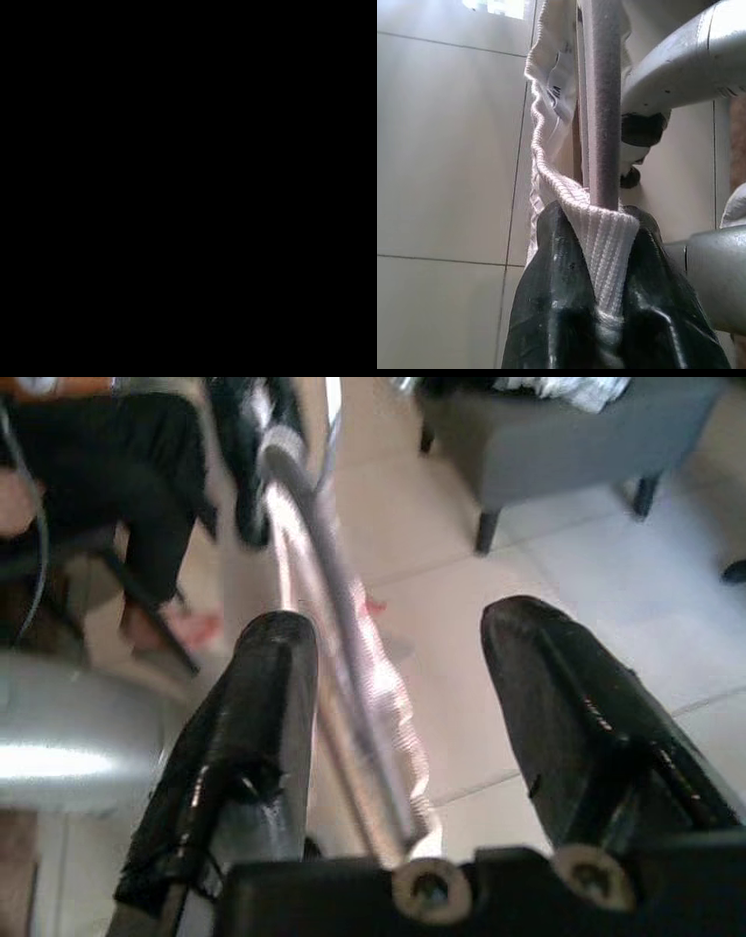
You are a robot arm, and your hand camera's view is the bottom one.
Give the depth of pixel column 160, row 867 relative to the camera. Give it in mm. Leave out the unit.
66
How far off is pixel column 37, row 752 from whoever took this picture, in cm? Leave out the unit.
26.6
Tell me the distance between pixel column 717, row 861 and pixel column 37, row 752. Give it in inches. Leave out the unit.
12.4
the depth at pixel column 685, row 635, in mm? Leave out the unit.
916
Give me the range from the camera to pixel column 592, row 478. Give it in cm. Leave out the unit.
94.3
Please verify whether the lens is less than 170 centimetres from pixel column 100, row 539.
yep
